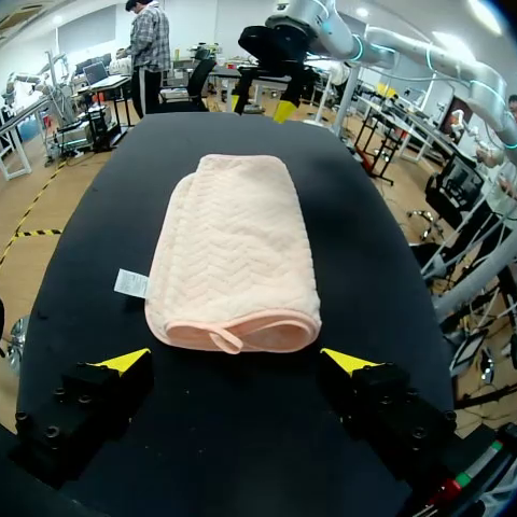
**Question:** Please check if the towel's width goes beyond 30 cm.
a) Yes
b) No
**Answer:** b

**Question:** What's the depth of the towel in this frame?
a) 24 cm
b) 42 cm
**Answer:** a

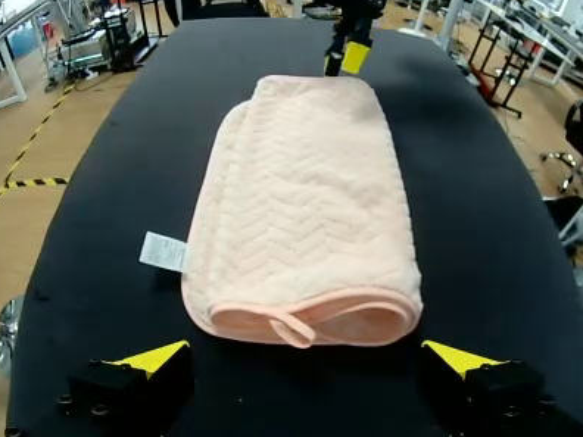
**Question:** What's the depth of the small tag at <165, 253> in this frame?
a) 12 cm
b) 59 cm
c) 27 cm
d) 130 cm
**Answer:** c

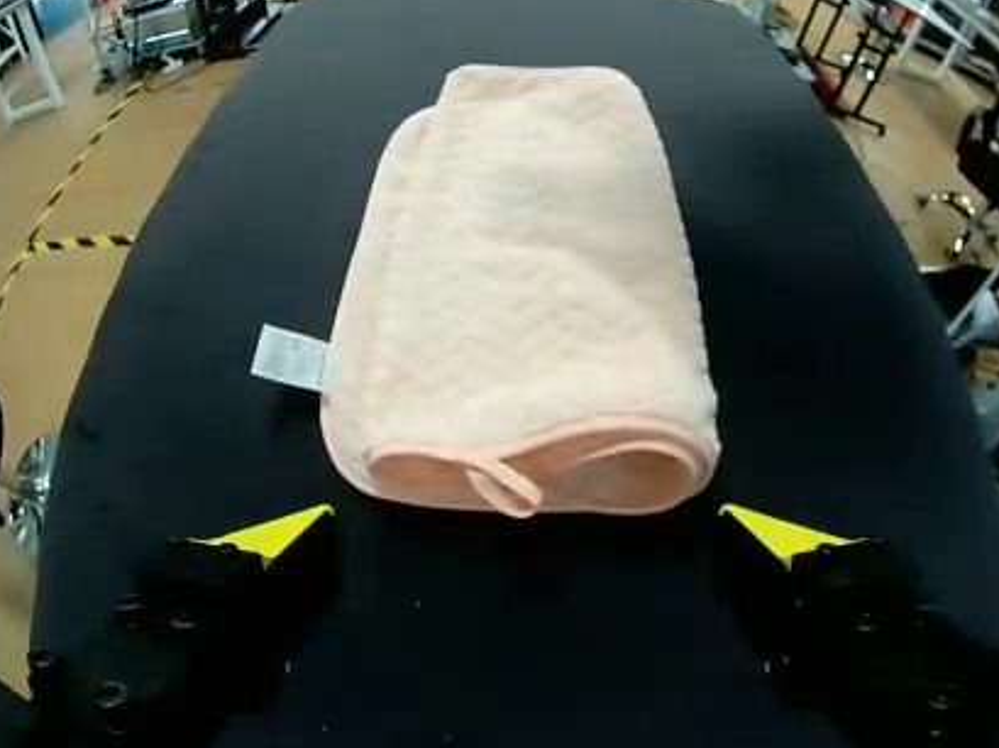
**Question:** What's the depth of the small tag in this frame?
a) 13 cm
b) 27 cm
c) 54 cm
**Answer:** b

